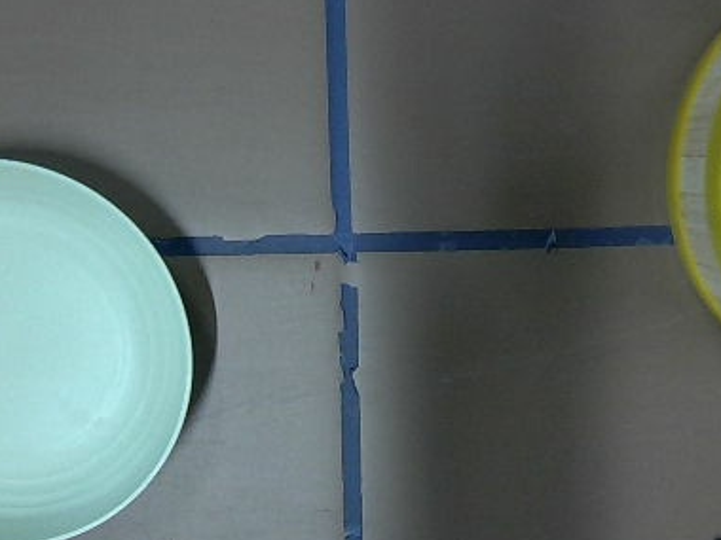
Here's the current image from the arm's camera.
How far away from the viewer does the spot at 524,391 sit? In m, please. Answer: Approx. 0.466 m
Camera distance of the spot at 137,283? In m, please. Answer: Approx. 0.452 m
Work out how far the spot at 659,442 is from the camera's viewpoint. In m, please. Answer: Approx. 0.468 m
I want to know how far the spot at 222,512 is from the camera. In m, please. Answer: Approx. 0.480 m
